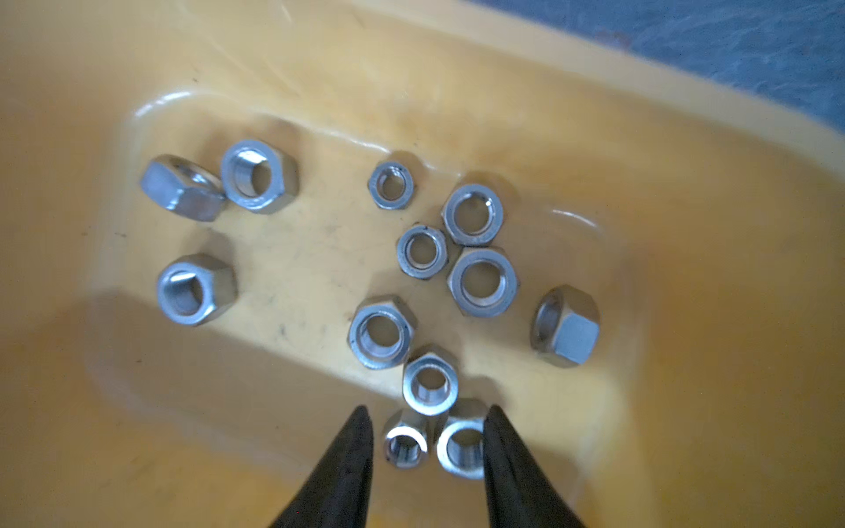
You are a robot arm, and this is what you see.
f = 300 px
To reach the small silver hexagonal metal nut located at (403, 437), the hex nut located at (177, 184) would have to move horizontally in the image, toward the right.
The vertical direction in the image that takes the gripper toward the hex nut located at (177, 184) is up.
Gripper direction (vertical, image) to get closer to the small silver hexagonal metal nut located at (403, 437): down.
